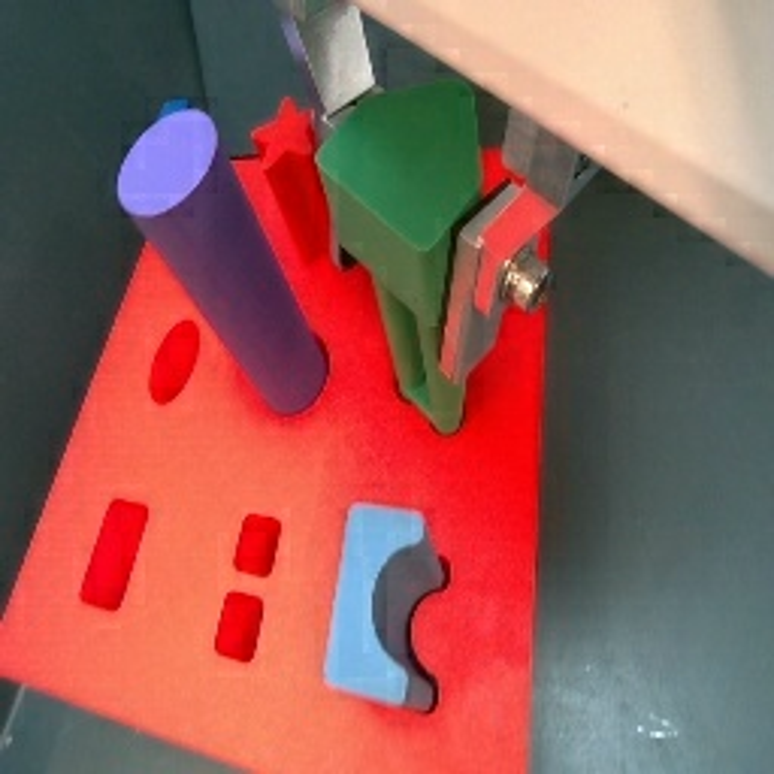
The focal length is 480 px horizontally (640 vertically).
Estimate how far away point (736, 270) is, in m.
0.250
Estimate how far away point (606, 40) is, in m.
0.063
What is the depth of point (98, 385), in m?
0.254
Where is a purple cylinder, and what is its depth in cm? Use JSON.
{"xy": [176, 182], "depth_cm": 14.0}
